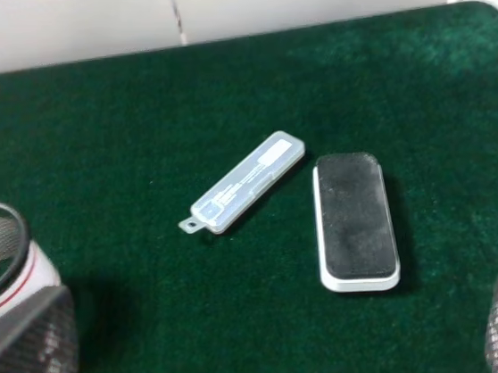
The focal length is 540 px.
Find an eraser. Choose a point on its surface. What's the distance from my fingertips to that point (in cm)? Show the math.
Where the fingertips would meet: pixel (276, 315), depth ≈ 12.0 cm
Eraser: pixel (357, 218), depth ≈ 44.4 cm
Ahead = object depth - fingertip depth = 44.4 - 12.0 = 32.4 cm
Right of the fingertips ≈ 7.3 cm
Down from the fingertips ≈ 0.1 cm
Total distance = √(ahead² + right² + down²) = √(32.4² + 7.3² + 0.1²) = 33.2 cm
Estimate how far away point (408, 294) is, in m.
0.429
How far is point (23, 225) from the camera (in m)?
0.389
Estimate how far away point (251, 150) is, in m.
0.548
